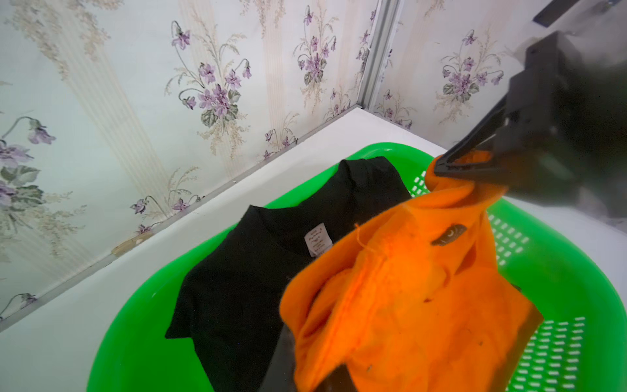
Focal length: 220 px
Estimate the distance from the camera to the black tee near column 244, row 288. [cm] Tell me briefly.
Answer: 16.8cm, roughly.
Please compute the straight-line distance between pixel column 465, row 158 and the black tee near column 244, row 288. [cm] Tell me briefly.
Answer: roughly 21.4cm
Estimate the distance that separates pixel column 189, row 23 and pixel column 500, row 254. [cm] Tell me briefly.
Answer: Somewhere around 43.3cm.
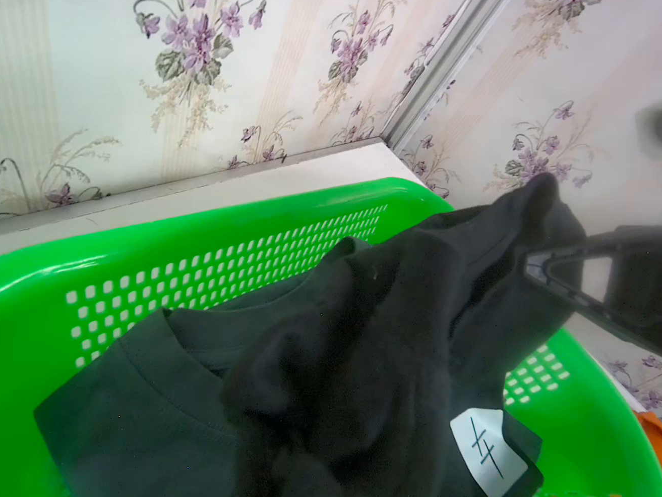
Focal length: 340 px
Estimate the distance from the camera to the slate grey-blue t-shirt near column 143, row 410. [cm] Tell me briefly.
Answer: 17.0cm, roughly.
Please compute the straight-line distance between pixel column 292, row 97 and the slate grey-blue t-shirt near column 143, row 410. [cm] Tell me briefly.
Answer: roughly 32.8cm
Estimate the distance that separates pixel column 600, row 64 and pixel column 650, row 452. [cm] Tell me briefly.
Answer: Somewhere around 44.6cm.
